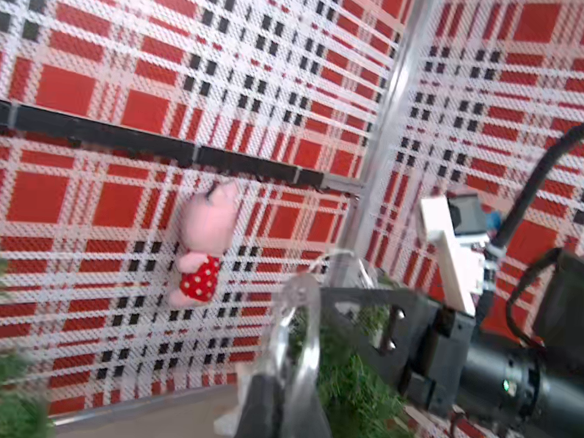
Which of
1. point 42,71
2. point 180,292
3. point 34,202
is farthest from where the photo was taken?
point 180,292

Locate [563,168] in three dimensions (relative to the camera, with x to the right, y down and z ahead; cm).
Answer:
(47.1, -8.6, 73.1)

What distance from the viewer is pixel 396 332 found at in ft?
1.022

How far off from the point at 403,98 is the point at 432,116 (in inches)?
3.23

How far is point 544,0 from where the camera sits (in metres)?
0.749

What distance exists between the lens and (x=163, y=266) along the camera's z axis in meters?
0.763

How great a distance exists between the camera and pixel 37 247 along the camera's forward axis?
23.90 inches

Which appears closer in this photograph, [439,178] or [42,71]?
[42,71]

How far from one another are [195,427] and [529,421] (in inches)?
24.70

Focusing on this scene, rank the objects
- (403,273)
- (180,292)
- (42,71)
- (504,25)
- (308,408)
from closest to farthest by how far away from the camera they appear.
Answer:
(308,408) < (42,71) < (180,292) < (504,25) < (403,273)

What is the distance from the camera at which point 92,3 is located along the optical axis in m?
0.507

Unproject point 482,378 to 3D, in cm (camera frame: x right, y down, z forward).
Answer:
(12.4, 9.5, 29.0)

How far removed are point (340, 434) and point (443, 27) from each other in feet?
2.577

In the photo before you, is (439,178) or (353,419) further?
(439,178)

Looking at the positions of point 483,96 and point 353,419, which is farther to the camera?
point 483,96

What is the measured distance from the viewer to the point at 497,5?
2.657 ft

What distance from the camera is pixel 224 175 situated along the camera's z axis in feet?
2.490

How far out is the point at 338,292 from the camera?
13.02 inches

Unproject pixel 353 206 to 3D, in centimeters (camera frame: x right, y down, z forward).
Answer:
(14.9, -3.3, 102.2)

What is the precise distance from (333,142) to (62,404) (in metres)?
0.687

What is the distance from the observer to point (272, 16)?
682 millimetres

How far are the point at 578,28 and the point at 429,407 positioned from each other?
0.738 meters

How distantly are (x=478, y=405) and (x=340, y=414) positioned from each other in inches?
12.07
